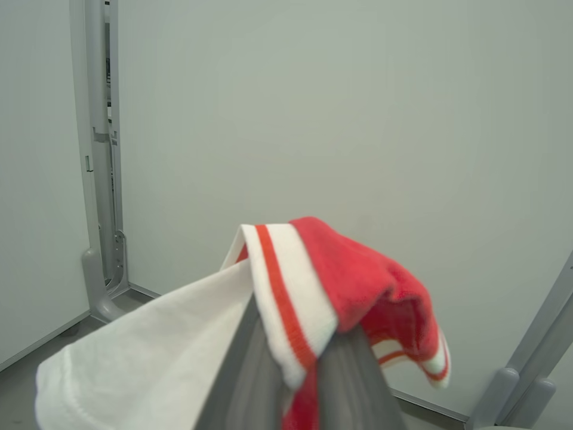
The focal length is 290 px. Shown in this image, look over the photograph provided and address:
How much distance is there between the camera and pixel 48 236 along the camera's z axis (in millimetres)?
584

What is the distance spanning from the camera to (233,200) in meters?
0.662

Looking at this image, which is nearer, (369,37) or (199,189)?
(369,37)

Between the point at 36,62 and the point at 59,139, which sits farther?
the point at 59,139

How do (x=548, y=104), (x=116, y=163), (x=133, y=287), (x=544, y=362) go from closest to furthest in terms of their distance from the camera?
(x=548, y=104) < (x=544, y=362) < (x=116, y=163) < (x=133, y=287)

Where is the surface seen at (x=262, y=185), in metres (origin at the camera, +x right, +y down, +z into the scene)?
(-0.050, -0.063, 0.628)

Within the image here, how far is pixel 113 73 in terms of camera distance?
0.641 meters

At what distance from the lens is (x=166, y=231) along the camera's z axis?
75.4 cm

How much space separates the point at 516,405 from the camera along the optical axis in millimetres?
571

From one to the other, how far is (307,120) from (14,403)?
827 mm

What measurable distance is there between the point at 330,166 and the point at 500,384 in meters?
0.554

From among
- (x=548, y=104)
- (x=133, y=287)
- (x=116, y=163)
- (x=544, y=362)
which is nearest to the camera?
(x=548, y=104)

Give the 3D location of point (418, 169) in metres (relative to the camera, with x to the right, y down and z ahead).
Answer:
(0.238, -0.081, 0.522)

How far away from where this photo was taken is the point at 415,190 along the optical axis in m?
0.533

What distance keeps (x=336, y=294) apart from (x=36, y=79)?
0.657m

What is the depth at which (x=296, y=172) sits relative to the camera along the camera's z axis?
59.6cm

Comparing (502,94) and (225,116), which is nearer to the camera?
(502,94)

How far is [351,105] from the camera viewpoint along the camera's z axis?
1.722 ft

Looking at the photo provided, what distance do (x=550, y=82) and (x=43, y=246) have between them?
3.111ft

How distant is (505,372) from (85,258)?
93.3 centimetres

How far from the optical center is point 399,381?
2.128 feet

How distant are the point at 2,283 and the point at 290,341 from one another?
2.308ft

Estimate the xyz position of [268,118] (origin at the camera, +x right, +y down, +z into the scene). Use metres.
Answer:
(-0.036, -0.192, 0.581)
